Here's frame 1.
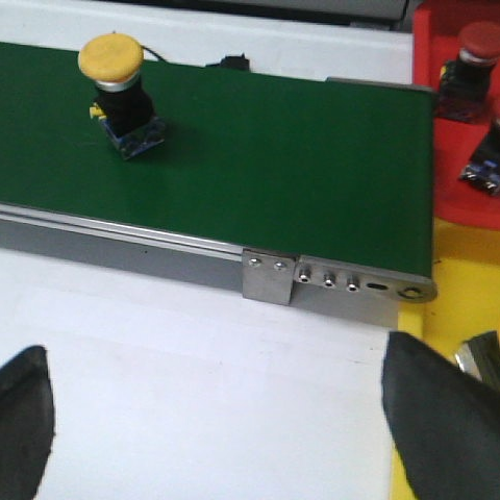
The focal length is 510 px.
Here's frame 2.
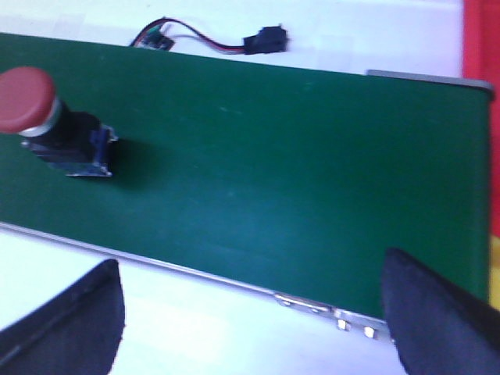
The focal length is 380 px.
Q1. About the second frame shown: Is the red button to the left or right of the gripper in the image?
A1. Left

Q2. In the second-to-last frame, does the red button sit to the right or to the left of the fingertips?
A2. Right

